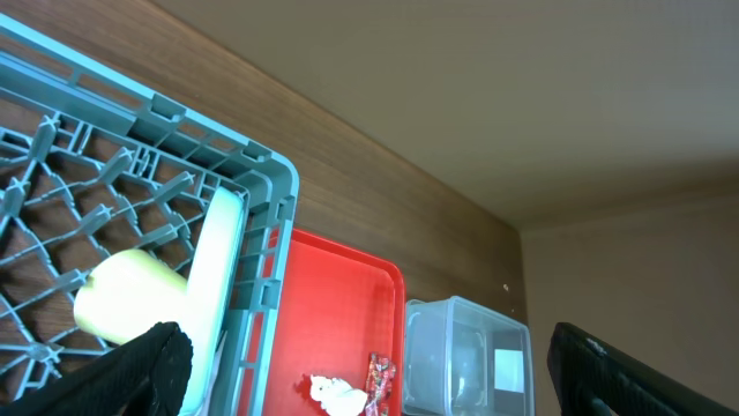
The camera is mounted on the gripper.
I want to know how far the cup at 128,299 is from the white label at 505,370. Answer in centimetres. Roughly 71.8 cm
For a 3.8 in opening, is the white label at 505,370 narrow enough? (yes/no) Yes
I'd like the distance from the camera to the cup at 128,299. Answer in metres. Roughly 0.294 m
